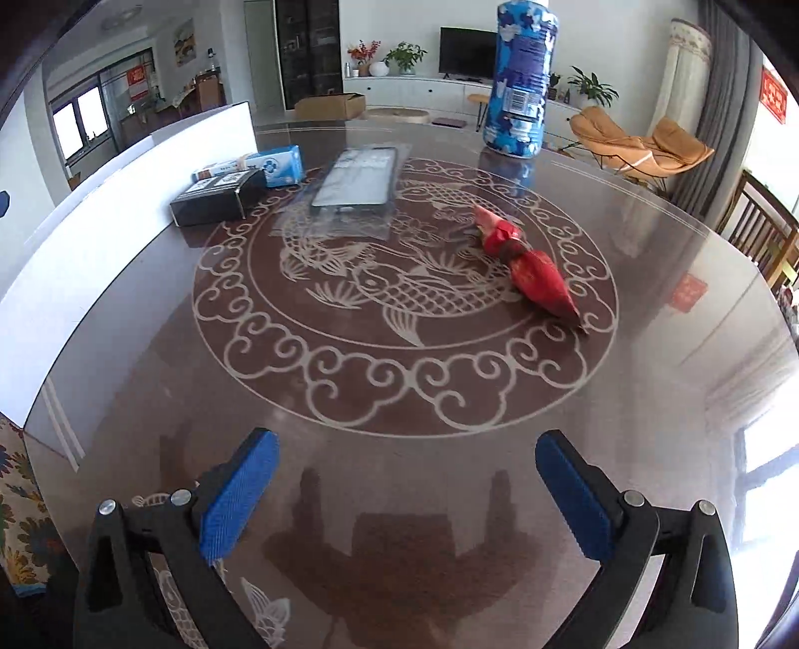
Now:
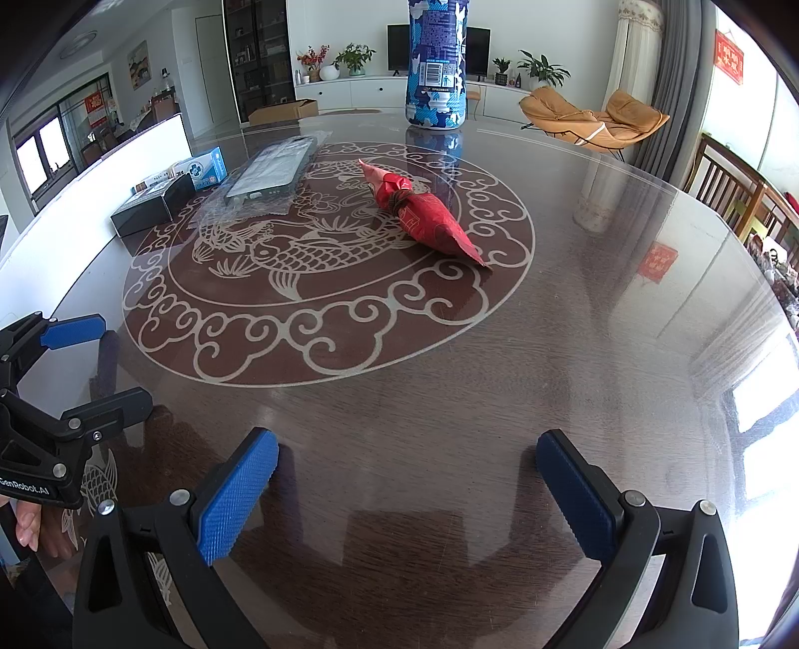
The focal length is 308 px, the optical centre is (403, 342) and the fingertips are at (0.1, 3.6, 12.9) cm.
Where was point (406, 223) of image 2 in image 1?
[519, 278]
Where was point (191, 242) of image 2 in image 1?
[276, 252]
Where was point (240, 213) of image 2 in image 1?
[332, 228]
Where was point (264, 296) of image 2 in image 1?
[381, 336]
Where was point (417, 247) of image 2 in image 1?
[524, 302]
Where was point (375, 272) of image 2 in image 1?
[492, 326]
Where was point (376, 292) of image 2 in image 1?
[495, 348]
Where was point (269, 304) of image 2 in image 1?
[389, 346]
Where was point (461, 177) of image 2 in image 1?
[549, 222]
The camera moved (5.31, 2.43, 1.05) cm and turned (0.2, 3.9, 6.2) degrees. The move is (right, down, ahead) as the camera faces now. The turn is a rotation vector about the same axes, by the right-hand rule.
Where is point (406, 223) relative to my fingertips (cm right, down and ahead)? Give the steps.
Same point in image 1: (519, 278)
Lens distortion: too large to triangulate
Estimated depth ~ 17.3 cm
Right of the camera ~ 0.2 cm
Down from the camera ~ -7.0 cm
From the fingertips = (right, down, depth) - fingertips = (0.2, -7.0, 17.3) - (0.1, 3.6, 12.9) = (0.1, -10.6, 4.4) cm
Between the fingers? no
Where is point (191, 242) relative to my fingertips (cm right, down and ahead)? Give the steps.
Same point in image 1: (276, 252)
Lens distortion: too large to triangulate
Estimated depth ~ 19.6 cm
Right of the camera ~ -17.1 cm
Down from the camera ~ -8.1 cm
From the fingertips = (right, down, depth) - fingertips = (-17.1, -8.1, 19.6) - (0.1, 3.6, 12.9) = (-17.2, -11.7, 6.7) cm
Between the fingers? no
